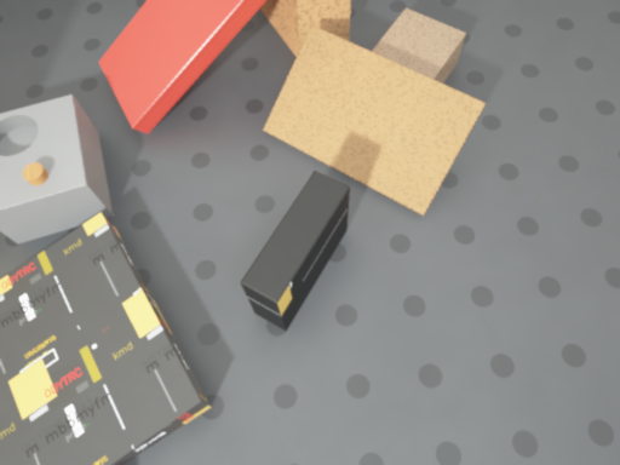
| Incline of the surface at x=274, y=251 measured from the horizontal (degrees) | 0 |
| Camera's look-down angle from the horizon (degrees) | 65 |
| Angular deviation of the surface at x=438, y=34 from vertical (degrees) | 90 |
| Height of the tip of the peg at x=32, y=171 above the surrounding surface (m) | 0.007 |
